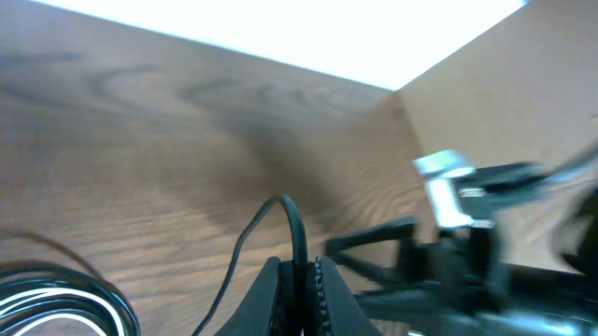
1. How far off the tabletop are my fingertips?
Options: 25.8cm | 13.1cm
25.8cm
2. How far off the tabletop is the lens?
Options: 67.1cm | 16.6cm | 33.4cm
33.4cm
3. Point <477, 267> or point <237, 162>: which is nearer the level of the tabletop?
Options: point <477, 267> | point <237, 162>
point <237, 162>
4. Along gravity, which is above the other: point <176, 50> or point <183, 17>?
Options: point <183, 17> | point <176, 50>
point <183, 17>
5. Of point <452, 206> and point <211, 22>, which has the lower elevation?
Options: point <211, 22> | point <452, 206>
point <211, 22>
